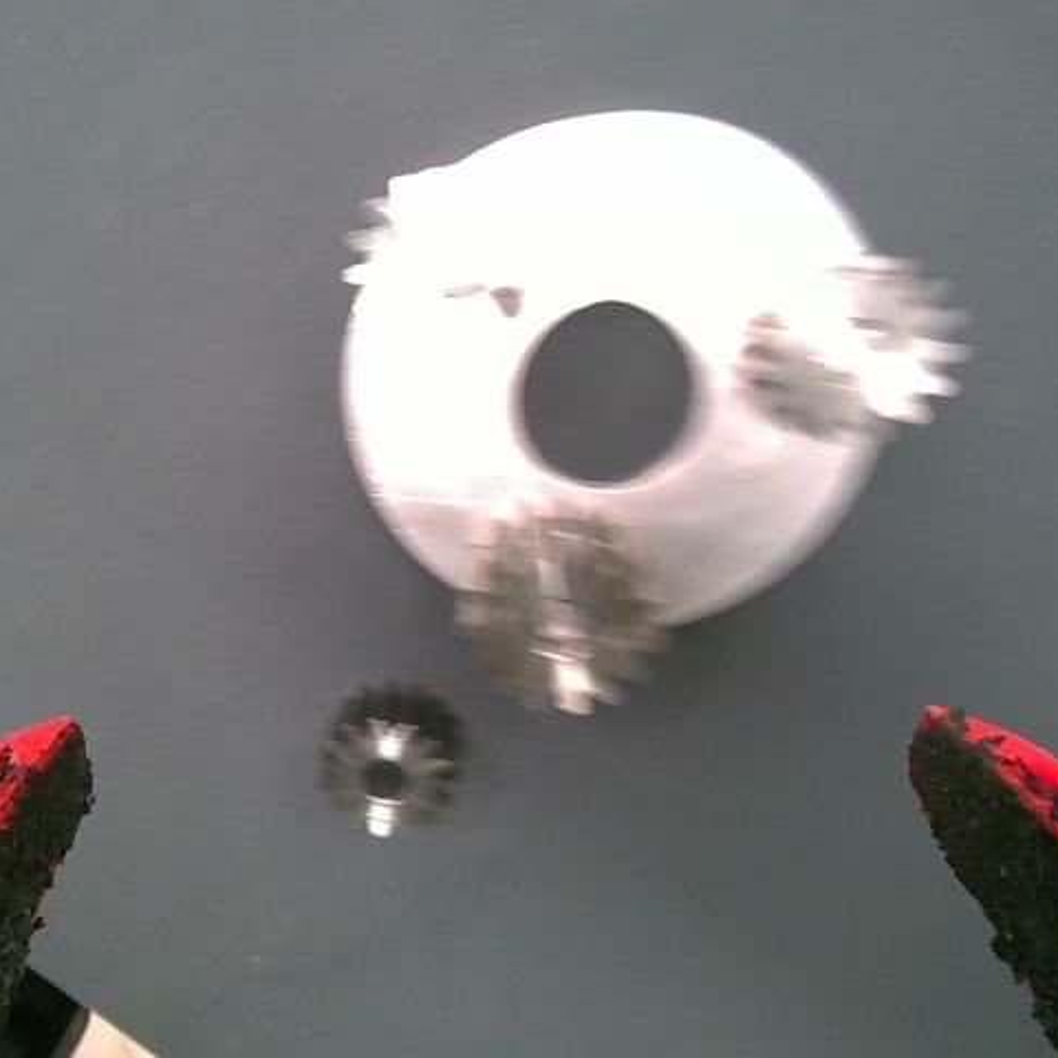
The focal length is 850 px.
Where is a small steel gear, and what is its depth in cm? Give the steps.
Position in the image: (391, 750)
Edge pixels: (322, 760), (459, 760)
Apparent size = 459 - 322 = 137 px
Physical size ≈ 4.4 cm
Depth = focal length * physical size / apparent size = 850 * 4.4 / 137 = 27.3 cm
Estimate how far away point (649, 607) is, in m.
0.234
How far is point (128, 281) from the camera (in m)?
0.230
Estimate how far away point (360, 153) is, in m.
0.217
